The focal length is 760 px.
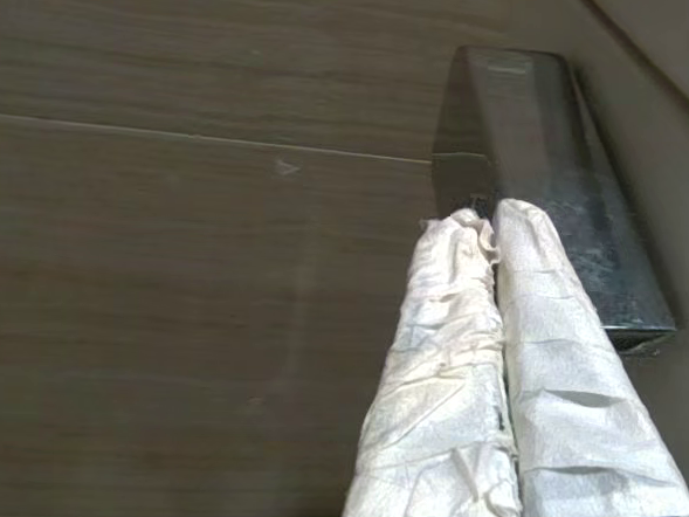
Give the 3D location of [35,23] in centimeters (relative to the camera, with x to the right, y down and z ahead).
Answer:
(-13.1, -10.1, 34.1)

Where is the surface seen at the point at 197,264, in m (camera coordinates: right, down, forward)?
(-0.080, 0.003, 0.427)

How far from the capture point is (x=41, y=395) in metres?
0.479

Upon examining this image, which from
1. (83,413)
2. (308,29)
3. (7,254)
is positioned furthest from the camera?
(83,413)

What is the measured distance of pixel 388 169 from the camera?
396mm

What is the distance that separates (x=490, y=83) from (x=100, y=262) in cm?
30.3

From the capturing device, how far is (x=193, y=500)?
0.551 m

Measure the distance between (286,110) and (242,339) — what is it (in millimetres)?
152

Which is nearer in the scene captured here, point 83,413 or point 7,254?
point 7,254

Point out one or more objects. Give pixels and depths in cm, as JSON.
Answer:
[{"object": "dark metal bar", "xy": [564, 192], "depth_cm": 14.7}]

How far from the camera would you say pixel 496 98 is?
16.5 centimetres

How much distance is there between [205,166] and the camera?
38.9 cm

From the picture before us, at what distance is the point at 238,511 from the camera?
1.840 feet

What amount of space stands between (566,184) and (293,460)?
420mm

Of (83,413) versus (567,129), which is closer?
(567,129)

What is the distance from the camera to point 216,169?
39.0 cm

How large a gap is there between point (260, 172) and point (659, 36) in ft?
0.884

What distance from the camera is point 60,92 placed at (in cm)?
36.2
